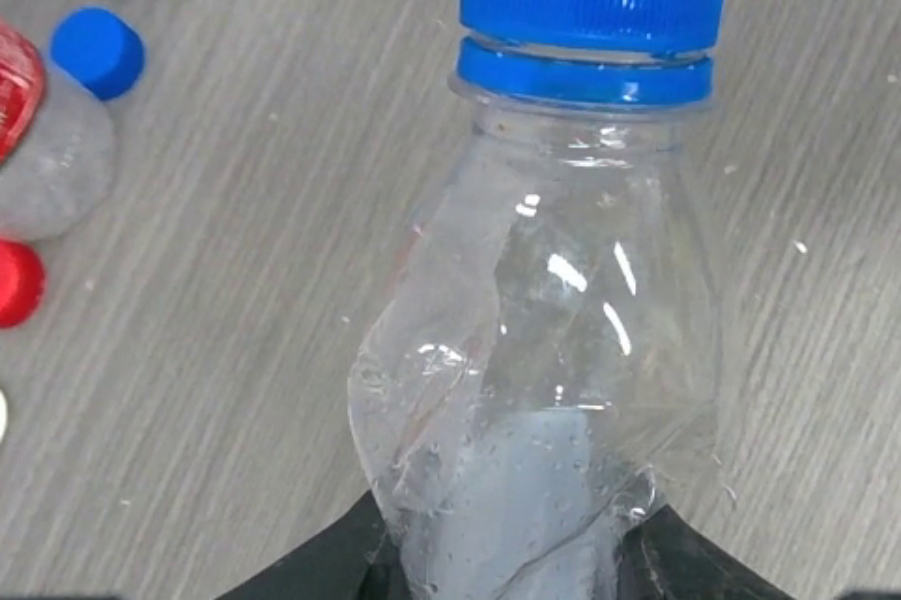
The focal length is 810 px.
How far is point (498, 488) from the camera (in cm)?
9.1
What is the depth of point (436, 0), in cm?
27.6
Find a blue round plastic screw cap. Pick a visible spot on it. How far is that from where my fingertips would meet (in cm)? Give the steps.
Where the fingertips would meet: at (509, 473), depth: about 14.9 cm
Blue round plastic screw cap: at (94, 45), depth: about 27.9 cm
Ahead = object depth - fingertip depth = 27.9 - 14.9 = 13.0 cm
Right of the fingertips: about -14.8 cm
Down from the fingertips: about -13.3 cm
Total distance = sqrt(ahead^2 + right^2 + down^2) = sqrt(13.0^2 + (-14.8)^2 + (-13.3)^2) = 23.8 cm
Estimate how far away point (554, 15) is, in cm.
8.0
